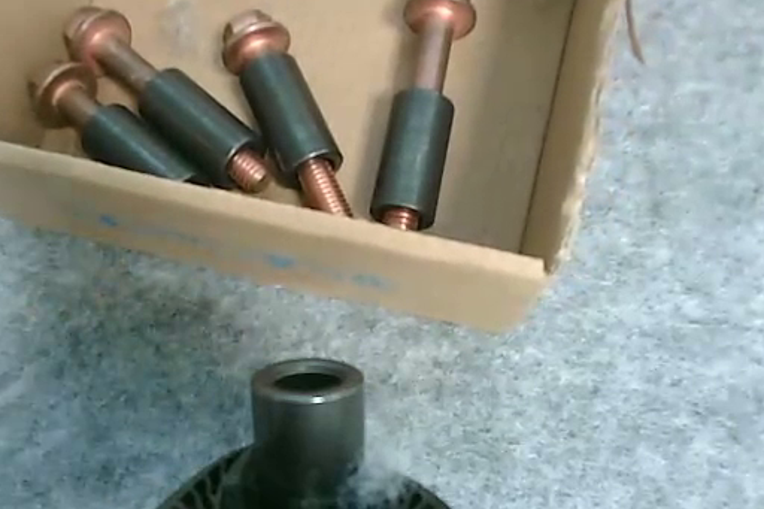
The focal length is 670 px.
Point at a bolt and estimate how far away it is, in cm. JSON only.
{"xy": [285, 109], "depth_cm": 18.0}
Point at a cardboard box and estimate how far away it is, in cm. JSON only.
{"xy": [524, 82], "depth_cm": 19.2}
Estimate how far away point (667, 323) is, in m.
0.179
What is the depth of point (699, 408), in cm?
17.5
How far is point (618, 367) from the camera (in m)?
0.178
